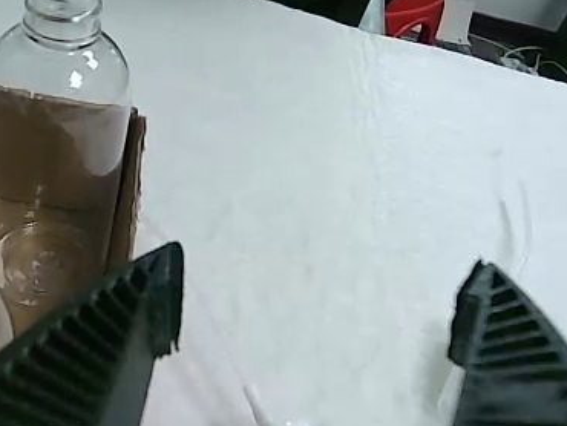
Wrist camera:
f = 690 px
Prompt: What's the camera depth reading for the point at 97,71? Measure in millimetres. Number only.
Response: 174

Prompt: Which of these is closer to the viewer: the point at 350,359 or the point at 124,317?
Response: point at 124,317

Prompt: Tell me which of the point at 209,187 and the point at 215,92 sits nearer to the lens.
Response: point at 209,187

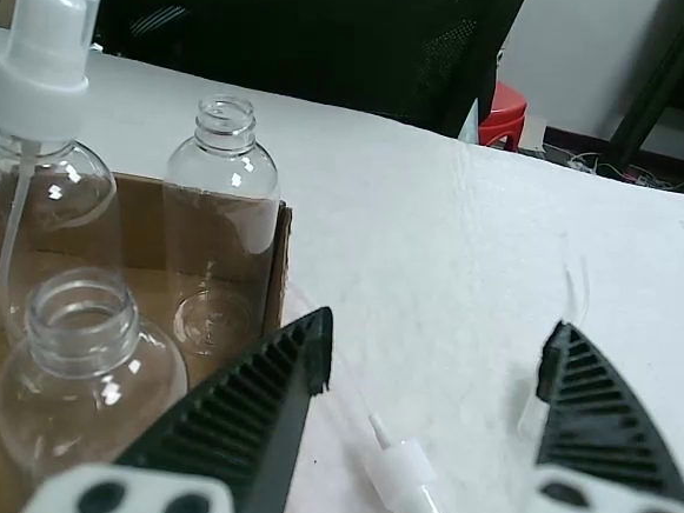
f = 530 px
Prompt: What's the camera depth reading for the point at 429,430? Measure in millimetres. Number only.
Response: 228

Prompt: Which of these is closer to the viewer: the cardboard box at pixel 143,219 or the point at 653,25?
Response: cardboard box at pixel 143,219

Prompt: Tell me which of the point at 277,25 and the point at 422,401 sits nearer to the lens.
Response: point at 422,401

